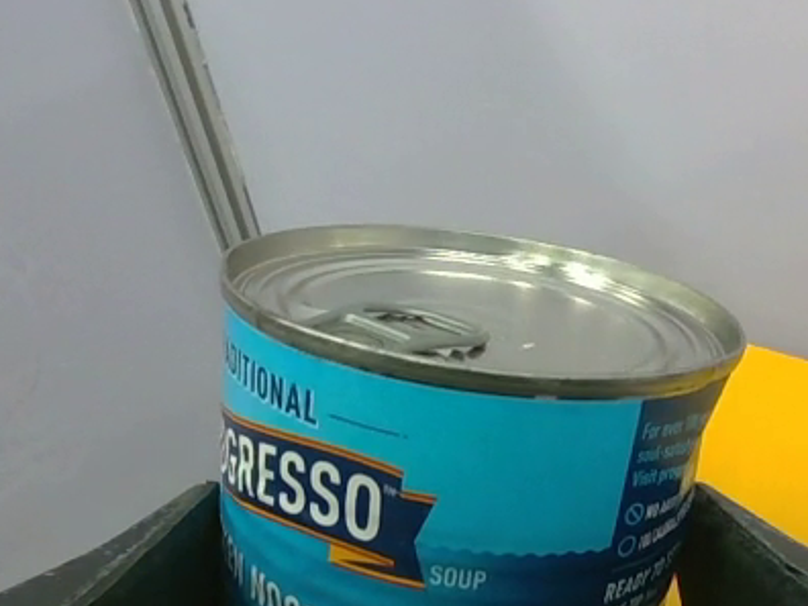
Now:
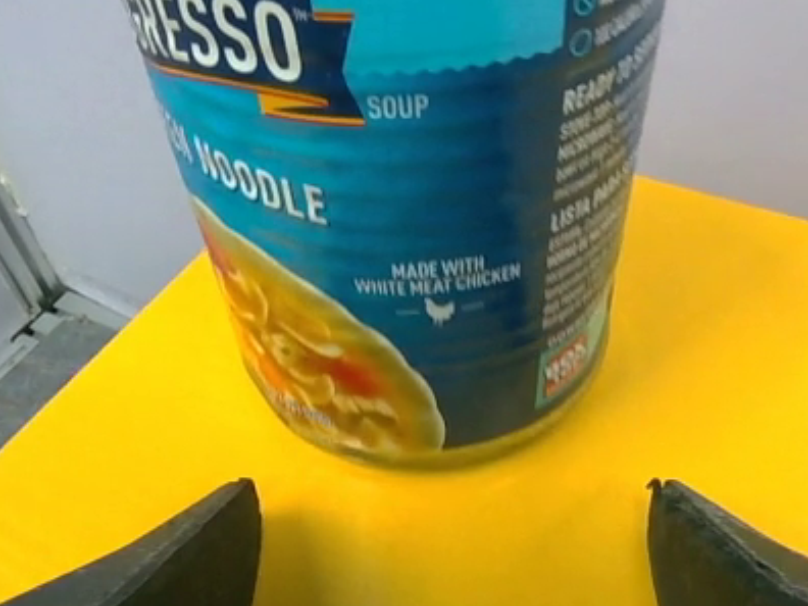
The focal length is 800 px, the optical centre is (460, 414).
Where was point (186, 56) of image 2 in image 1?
moved
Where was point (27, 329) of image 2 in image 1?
hidden
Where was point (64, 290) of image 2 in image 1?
hidden
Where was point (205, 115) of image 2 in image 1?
moved
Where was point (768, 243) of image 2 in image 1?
out of view
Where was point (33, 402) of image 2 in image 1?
hidden
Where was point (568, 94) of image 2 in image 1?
moved
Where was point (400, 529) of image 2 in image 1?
hidden
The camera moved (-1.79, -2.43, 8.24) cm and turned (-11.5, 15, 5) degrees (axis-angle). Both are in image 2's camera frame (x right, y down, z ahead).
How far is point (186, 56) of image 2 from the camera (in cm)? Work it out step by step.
Match in image 1: it moved, so can't triangulate
Depth: about 10.5 cm
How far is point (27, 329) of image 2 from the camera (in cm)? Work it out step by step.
Match in image 1: hidden, so can't triangulate
Depth: about 71.0 cm
